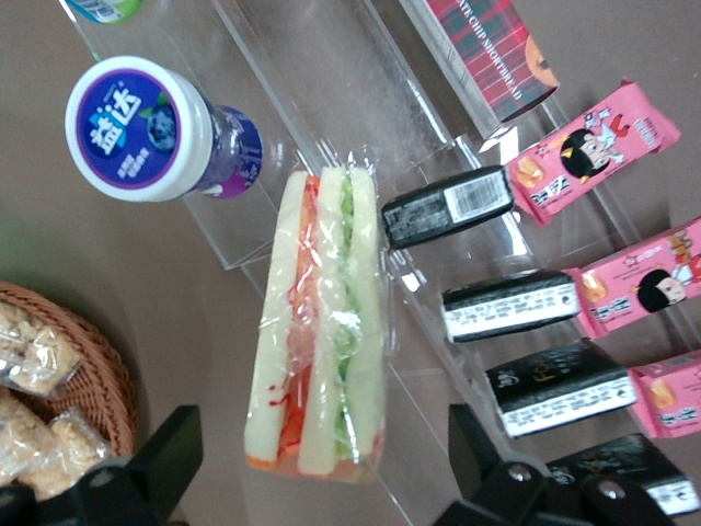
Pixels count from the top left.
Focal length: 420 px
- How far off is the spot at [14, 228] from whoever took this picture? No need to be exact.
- It's 17 inches away.
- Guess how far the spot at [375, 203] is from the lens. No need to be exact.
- The camera is 8 inches from the spot at [375, 203].
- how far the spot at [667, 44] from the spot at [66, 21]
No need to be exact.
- Best guess: 21 inches.
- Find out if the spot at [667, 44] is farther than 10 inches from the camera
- yep
